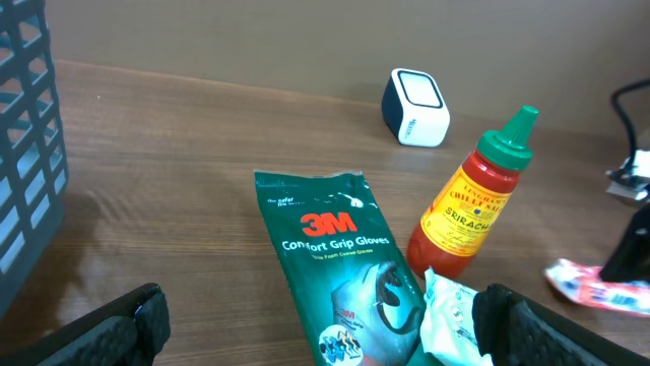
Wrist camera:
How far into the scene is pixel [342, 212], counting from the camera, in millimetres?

Pixel [342, 212] sits about 356 mm away.

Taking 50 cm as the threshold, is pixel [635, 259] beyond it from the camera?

no

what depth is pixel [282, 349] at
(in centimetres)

Approximately 24.7 cm.

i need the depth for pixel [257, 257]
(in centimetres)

The camera is 30.8 cm from pixel [257, 257].

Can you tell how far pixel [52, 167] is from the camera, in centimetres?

The camera is 24.1 cm from pixel [52, 167].

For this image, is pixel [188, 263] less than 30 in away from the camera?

yes

